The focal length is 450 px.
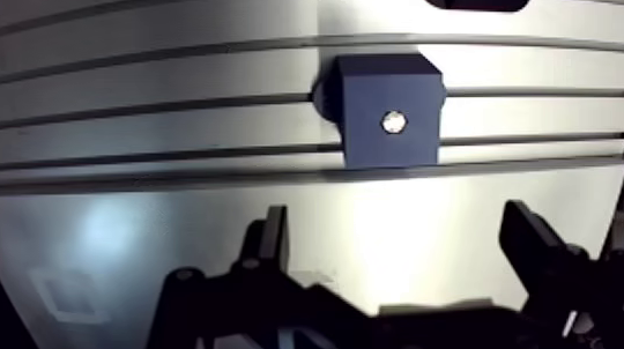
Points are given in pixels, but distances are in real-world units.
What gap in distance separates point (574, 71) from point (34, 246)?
0.631 m

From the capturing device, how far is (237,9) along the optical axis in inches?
13.85

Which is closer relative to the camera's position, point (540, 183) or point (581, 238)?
point (540, 183)

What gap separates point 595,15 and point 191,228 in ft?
1.511

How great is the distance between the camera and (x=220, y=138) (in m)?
0.408

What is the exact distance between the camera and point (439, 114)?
32.5 centimetres

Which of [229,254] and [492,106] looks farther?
[229,254]

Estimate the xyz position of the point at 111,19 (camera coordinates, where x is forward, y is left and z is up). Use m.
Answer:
(0.351, 0.180, 0.138)

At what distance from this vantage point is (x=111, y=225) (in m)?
0.440

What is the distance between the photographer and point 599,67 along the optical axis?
0.372 metres

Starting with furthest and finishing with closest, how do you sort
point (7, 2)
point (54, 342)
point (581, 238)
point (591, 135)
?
point (54, 342) → point (581, 238) → point (591, 135) → point (7, 2)

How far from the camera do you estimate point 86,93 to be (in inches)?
15.07

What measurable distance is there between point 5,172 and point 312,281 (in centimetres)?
37.7

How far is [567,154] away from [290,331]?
0.426m

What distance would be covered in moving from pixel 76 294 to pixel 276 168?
1.028 ft

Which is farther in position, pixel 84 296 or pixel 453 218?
pixel 84 296

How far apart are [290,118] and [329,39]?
0.261 feet

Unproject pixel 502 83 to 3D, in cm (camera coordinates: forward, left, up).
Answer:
(38.2, -17.8, 8.4)

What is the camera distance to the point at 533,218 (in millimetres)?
145

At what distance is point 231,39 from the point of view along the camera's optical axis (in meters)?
0.364

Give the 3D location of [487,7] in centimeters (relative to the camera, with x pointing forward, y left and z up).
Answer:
(33.3, -14.7, 14.0)

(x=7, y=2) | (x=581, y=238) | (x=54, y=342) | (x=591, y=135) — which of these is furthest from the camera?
(x=54, y=342)

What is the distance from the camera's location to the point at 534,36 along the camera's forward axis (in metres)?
0.361
